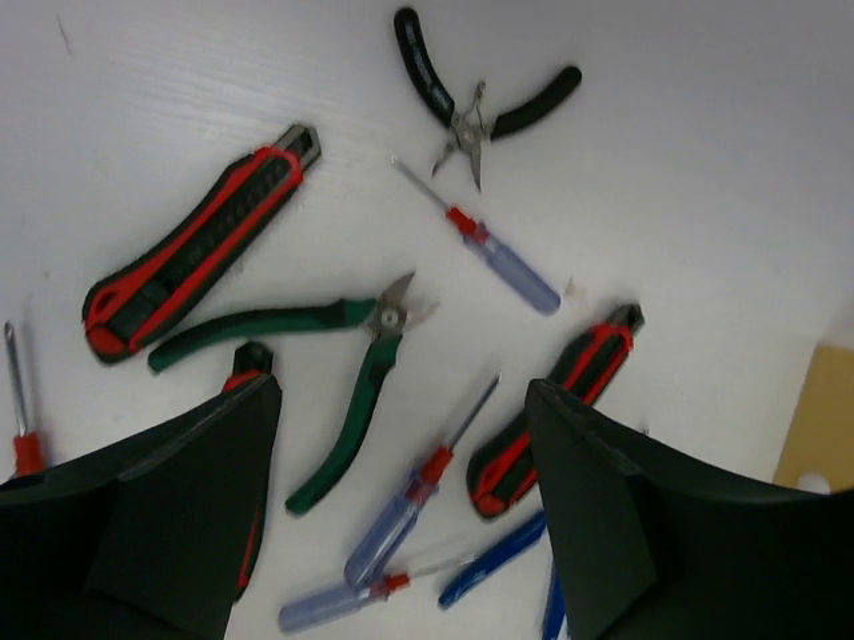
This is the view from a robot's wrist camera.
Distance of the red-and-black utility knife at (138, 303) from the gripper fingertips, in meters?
That's about 0.174 m.
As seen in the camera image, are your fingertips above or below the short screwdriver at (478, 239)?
The fingertips appear below the short screwdriver at (478, 239) in the camera image.
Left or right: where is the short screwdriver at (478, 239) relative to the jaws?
Right, judging by the image.
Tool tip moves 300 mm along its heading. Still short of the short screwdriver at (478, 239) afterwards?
no
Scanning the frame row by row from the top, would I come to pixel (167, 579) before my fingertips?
No.
